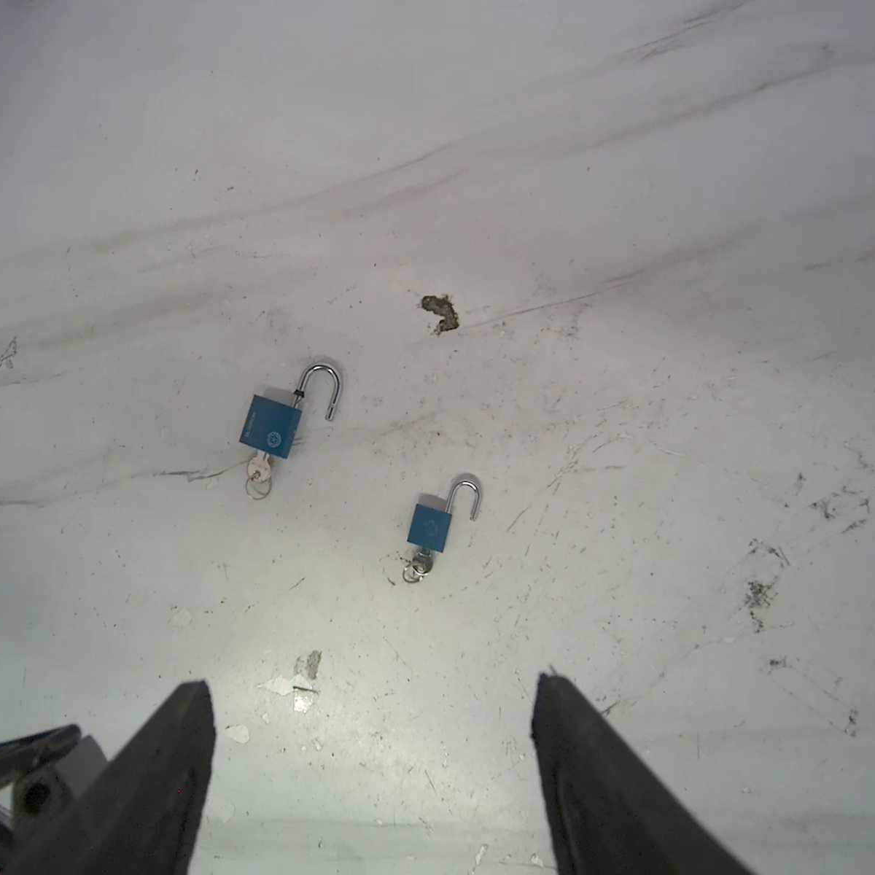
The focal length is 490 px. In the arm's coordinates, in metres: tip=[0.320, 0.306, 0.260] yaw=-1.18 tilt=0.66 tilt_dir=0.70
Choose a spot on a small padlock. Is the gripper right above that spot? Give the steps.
Small padlock: at (432, 520)
Going straight down, the gripper lands at: (447, 564)
Error right in the image ≈ -0.008 m
Error up in the image ≈ 0.027 m
Image right, in the arm's axes = (cos(yaw), sin(yaw)) = (cos(-1.18), sin(-1.18)) = (0.381, -0.925)
Image up, in the arm's axes = (-sin(yaw), cos(yaw)) = (0.925, 0.381)
Move = error right · image right + error up · image up = -0.008 · (0.381, -0.925) + 0.027 · (0.925, 0.381) = (0.022, 0.018) m
Goal = tip + move = (0.320, 0.306) + (0.022, 0.018) = (0.342, 0.324) m
Length of the move = √(0.022² + 0.018²) = 0.028 m
Lined up (within 0.02 m)? 0.028 ≥ 0.02, so no
